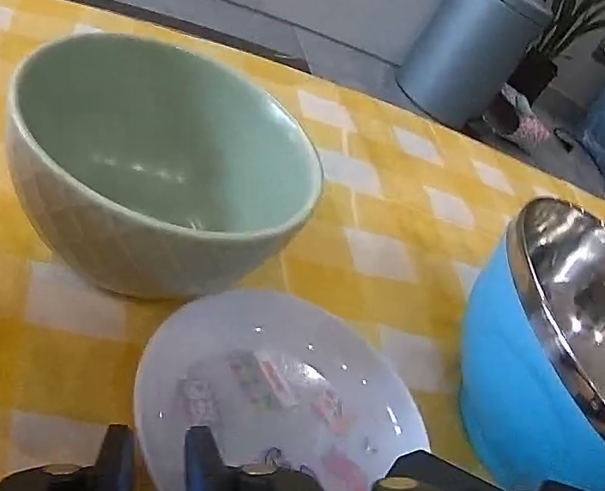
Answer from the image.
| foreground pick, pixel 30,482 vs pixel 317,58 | pixel 30,482 |
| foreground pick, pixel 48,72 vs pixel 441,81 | pixel 48,72 |
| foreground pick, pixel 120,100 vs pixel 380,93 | pixel 120,100 |
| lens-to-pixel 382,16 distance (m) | 1.59 |
